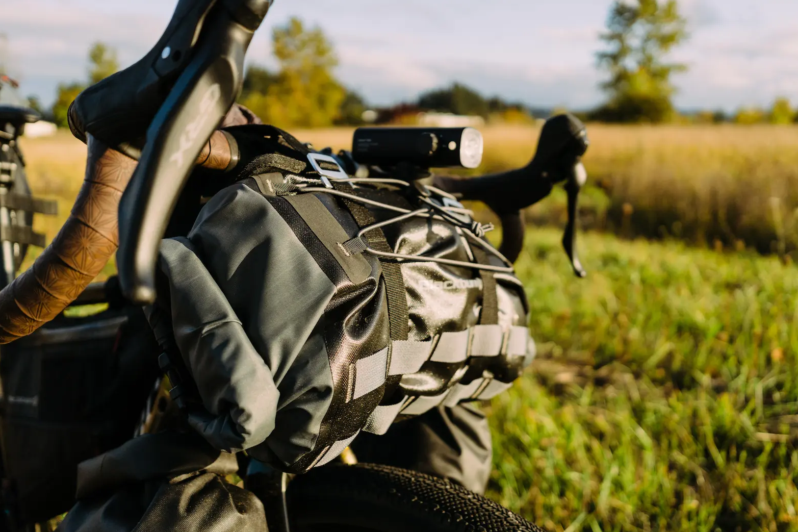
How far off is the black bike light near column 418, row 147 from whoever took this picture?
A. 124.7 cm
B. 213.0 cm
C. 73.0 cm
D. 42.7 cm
C.
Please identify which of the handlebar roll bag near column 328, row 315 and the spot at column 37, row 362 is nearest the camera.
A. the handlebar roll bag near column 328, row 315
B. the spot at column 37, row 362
A.
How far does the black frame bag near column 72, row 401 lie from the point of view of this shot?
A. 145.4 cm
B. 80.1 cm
B.
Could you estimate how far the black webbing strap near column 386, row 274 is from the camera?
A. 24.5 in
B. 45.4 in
A.
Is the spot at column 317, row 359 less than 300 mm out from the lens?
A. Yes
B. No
B.
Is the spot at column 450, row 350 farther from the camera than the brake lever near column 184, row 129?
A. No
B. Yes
B.
